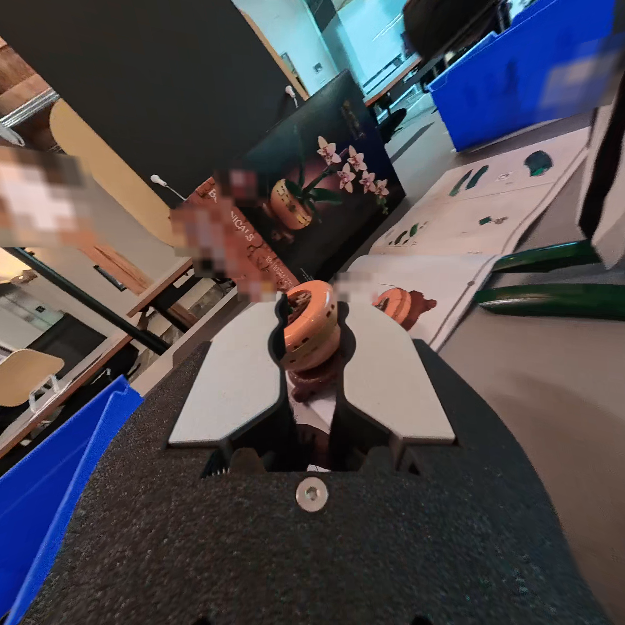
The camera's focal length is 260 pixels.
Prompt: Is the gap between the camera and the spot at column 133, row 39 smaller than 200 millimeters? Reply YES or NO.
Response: NO

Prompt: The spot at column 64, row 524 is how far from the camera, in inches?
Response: Somewhere near 4.9 inches.

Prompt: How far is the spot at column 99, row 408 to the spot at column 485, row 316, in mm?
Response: I'd say 347 millimeters.

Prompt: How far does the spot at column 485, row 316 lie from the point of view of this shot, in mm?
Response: That's 187 millimeters.

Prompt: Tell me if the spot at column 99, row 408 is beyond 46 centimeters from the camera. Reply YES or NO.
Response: NO

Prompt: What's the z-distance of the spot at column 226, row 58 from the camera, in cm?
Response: It's roughly 39.5 centimeters from the lens.

